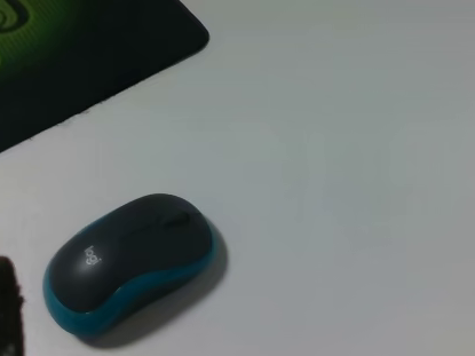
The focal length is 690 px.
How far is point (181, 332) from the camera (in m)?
0.382
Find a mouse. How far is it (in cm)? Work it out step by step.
Location: (134, 255)
Opposite edges: (47, 307), (202, 215)
Size in pixels = sqrt((202 - 47)^2 + (307 - 215)^2) = 180 px
Actual size: about 9.7 cm
Depth = focal length * actual size / size in pixels = 690 * 9.7 / 180 = 37.2 cm
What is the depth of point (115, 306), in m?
0.367
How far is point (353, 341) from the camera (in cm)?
37.1
